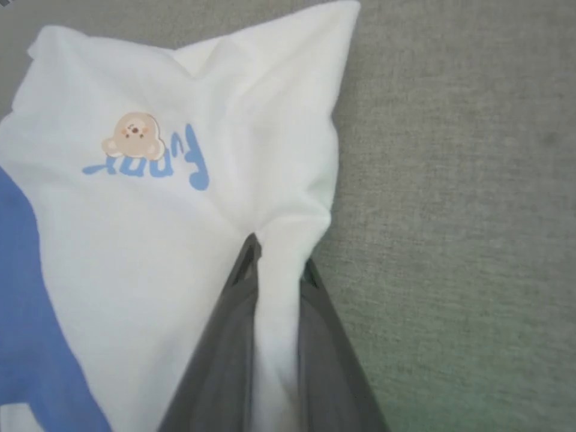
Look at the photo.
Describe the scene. A dark gripper is pinching a piece of white fabric with blue parts, which looks like a garment. The fabric has a small bear face and blue lettering printed on it. It lies over a plain grey surface.
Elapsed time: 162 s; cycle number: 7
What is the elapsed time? 162 s
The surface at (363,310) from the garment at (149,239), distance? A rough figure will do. 86 millimeters.
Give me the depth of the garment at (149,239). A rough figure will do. 118 millimeters.
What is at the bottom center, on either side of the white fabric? Dark gripper fingers
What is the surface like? It is a plain grey surface with a woven, cloth-like texture.
